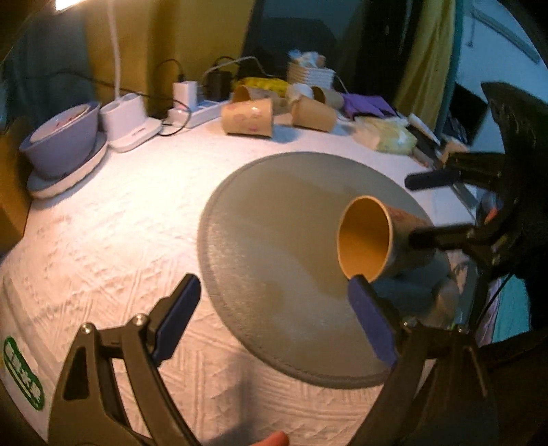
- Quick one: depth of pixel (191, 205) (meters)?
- 0.220 m.
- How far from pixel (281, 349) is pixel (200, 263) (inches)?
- About 3.9 in apart.
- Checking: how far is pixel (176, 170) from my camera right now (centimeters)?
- Its depth is about 25.8 cm.
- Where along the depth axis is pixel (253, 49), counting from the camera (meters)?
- The depth is 0.422 m.
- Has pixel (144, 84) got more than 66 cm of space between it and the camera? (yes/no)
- No.
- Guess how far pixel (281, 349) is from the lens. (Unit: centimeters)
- Depth: 13.5 cm.
